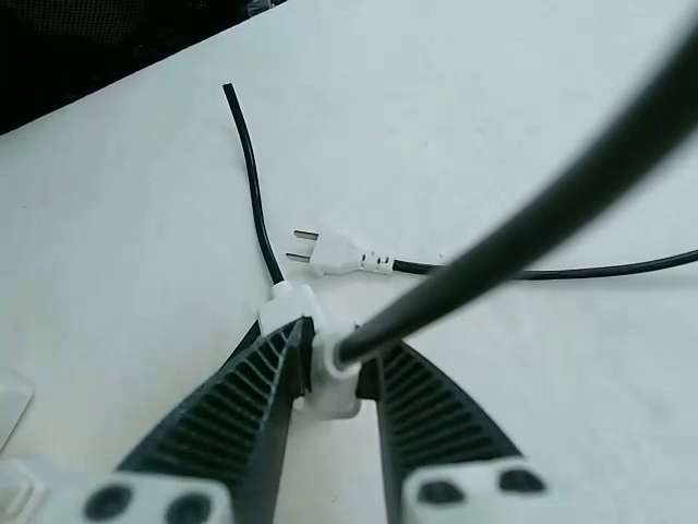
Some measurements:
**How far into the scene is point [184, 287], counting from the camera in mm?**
258 mm.

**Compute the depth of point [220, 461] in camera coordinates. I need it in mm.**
84 mm.

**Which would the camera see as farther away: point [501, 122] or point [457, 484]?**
Point [501, 122].

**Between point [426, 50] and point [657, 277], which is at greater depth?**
Point [426, 50].

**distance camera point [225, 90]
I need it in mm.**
288 mm.

